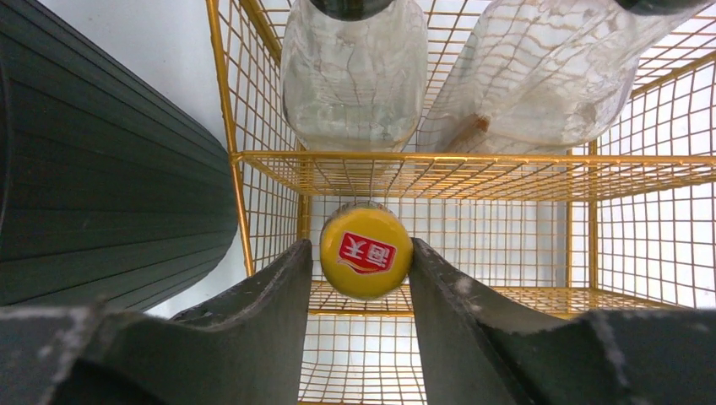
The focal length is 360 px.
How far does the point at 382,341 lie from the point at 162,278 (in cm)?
20.5

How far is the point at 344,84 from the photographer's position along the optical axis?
0.408ft

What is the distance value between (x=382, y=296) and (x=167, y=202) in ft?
0.47

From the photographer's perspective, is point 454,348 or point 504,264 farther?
point 504,264

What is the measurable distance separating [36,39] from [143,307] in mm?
174

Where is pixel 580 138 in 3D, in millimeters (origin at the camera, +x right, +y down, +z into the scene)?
(85, -25, 140)

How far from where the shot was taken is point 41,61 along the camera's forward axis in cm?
12.7

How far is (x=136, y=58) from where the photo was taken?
36.6cm

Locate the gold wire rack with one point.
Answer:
(440, 159)

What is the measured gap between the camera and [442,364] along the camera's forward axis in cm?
8.9

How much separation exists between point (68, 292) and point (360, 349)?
0.26m

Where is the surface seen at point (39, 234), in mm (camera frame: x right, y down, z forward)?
(-106, 10, 118)

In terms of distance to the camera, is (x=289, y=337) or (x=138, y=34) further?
(x=138, y=34)

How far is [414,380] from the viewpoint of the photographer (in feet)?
1.11

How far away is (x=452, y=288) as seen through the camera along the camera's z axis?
0.304 feet

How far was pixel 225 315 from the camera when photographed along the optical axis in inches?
2.87

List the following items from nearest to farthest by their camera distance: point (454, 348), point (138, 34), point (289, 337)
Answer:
1. point (454, 348)
2. point (289, 337)
3. point (138, 34)

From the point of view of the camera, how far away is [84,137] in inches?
5.51
